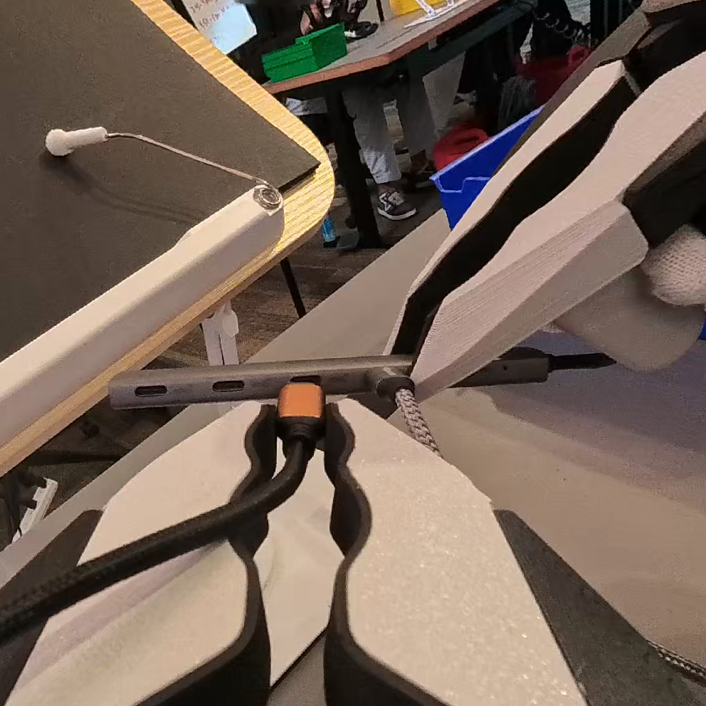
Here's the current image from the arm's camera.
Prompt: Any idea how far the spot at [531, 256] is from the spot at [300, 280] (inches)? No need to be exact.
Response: About 103 in.

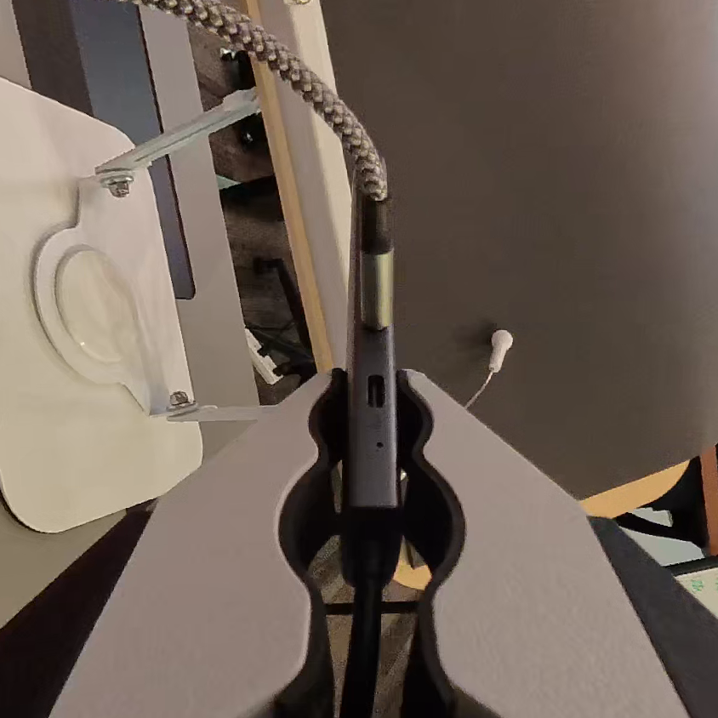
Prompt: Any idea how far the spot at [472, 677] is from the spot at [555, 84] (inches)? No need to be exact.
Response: About 14 in.

